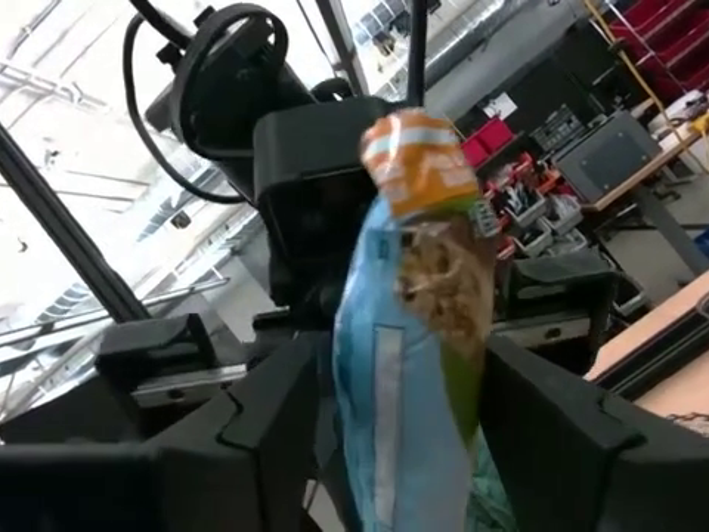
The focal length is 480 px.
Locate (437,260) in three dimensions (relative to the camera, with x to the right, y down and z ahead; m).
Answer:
(0.014, -0.001, 0.079)

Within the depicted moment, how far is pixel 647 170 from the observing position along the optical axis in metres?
2.036

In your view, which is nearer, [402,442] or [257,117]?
[402,442]

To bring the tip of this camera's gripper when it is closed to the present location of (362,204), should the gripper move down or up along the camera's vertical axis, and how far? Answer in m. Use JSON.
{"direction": "up", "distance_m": 0.040}

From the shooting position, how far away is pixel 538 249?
2.153m

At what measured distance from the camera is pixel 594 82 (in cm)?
401.3

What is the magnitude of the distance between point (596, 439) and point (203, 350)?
138 millimetres

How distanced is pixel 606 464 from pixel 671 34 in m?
4.710

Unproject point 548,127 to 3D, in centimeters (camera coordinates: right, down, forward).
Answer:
(162.1, -115.2, 399.1)

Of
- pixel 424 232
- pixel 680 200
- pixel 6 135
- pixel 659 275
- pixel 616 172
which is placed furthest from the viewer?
pixel 680 200

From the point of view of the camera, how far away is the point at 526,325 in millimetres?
175

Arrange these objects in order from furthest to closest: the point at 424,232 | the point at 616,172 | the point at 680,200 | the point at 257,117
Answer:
the point at 680,200, the point at 616,172, the point at 257,117, the point at 424,232

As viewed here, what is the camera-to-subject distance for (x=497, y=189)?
2.200m

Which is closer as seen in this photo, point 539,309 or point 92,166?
point 539,309

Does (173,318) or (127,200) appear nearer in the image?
(173,318)

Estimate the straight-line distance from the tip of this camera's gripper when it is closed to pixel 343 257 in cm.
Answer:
7.4

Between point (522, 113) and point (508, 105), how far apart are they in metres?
0.139

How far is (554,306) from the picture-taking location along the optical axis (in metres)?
0.179

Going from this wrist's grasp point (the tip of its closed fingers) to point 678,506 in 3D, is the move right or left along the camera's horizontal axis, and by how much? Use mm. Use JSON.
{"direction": "right", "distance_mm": 24}

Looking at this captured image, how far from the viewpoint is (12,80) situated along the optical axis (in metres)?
2.568

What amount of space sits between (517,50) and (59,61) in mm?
3795

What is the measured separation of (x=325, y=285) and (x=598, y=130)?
225.6 cm

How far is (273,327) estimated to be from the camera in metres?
0.176

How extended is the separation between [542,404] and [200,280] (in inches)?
199.44

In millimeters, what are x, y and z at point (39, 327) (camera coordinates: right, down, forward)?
(-2715, 528, 4028)

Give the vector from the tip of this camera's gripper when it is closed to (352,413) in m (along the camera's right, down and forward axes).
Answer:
(-0.009, 0.009, -0.019)

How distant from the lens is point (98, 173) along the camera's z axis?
3663 millimetres
